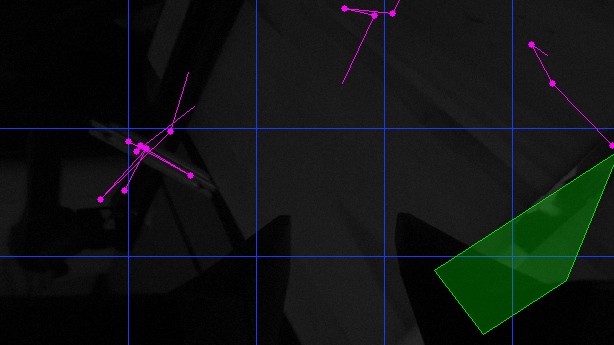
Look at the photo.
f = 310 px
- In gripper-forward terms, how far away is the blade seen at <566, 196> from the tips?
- ~4.7 centimetres
